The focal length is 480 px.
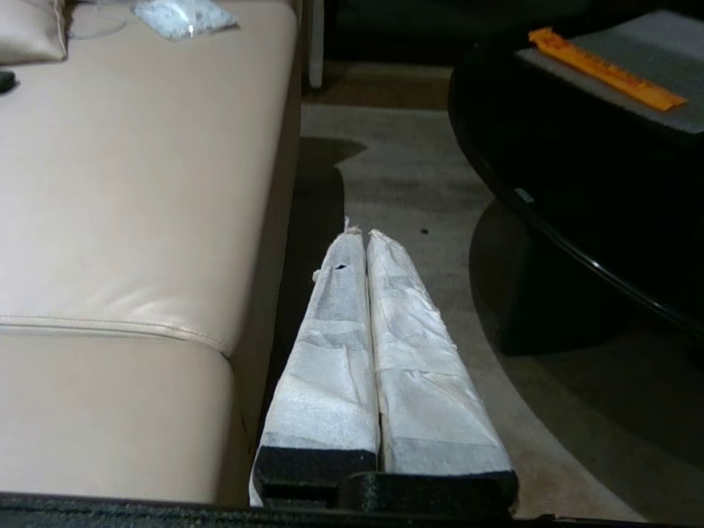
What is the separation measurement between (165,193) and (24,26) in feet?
1.337

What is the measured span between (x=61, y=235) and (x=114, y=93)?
26.8 cm

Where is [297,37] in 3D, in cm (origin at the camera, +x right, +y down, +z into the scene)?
(-9.9, -40.2, 84.1)

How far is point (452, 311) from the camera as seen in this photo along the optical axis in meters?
0.955

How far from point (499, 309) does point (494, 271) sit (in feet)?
0.344

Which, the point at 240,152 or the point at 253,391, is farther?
the point at 240,152

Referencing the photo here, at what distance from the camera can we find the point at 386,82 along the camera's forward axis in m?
1.652

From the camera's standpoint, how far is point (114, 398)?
324 mm

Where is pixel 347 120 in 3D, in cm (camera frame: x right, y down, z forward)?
(-1.6, -43.7, 146.0)

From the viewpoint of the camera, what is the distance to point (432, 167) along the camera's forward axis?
130.6 cm

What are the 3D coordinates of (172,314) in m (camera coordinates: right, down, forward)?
(-0.149, 0.043, 0.382)

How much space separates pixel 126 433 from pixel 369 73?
5.269 ft

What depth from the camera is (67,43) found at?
27.35 inches

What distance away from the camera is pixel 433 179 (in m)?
1.269

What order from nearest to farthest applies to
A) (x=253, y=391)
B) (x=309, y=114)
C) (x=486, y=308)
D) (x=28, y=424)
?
(x=28, y=424)
(x=253, y=391)
(x=486, y=308)
(x=309, y=114)

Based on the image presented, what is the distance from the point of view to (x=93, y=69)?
2.118 ft

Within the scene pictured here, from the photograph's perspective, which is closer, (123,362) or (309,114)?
(123,362)

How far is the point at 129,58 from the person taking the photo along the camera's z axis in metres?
0.676

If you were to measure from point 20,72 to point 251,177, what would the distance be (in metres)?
0.405

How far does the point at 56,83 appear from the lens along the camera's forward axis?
0.614 m

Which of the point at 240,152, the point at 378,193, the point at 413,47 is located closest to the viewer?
the point at 240,152

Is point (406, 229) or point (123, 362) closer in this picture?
point (123, 362)

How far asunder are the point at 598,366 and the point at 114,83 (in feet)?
3.041
